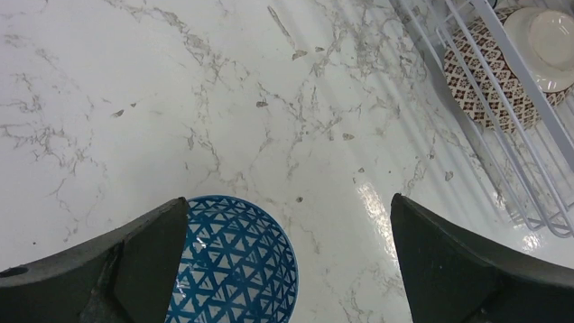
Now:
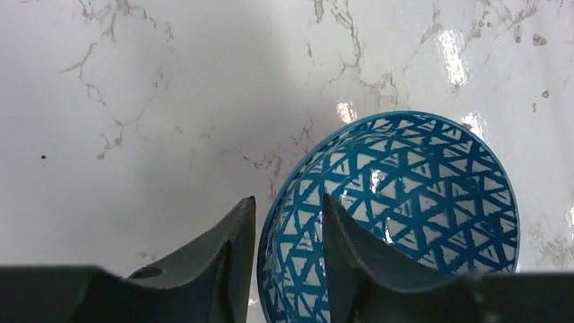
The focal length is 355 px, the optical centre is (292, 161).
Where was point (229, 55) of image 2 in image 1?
[138, 175]
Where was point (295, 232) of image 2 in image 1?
hidden
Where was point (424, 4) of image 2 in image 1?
[259, 128]
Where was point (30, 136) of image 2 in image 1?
[28, 232]
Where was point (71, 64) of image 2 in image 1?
[52, 191]
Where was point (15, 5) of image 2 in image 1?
[27, 165]
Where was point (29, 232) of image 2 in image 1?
hidden
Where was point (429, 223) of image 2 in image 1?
[266, 265]
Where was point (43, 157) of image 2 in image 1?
[34, 243]
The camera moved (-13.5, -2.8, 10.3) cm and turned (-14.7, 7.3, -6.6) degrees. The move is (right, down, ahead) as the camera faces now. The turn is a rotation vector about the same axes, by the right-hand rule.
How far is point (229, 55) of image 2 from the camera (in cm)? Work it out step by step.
Match in image 1: (138, 175)
Lens distortion: small
With the camera's turn undone = (138, 175) rotated by (14.7, -7.3, 6.6) degrees = (80, 58)
Disparity in x = 80 - 229 = -149 px
Pixels from centre = 80 - 292 = -212 px
Depth = (focal length × move right - pixels from centre × move ahead) / disparity = (355 × (-13.5) - (-212) × 10.3) / (-149) = (-4792.5 - (-2183.6)) / (-149) = -2608.9 / (-149) = 17.5 cm
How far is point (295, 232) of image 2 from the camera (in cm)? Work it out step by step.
Match in image 1: hidden, so can't triangulate
Depth ≈ 17.2 cm
